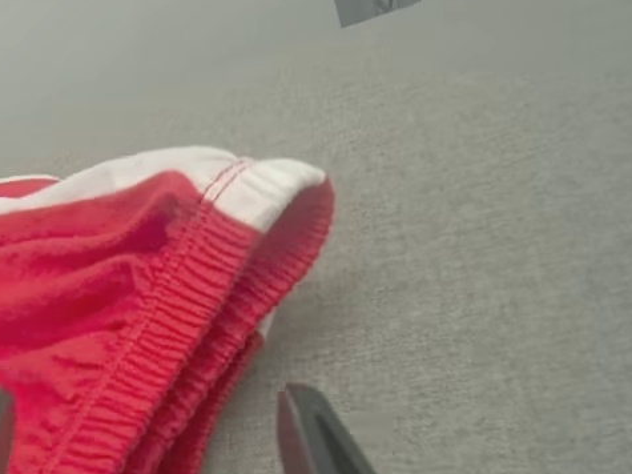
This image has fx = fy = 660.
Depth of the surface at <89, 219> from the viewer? Its depth is about 0.167 meters.
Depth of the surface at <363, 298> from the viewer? Its depth is about 0.187 meters.
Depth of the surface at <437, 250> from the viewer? Its depth is about 0.195 meters.
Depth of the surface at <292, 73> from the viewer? Its depth is about 0.337 meters.
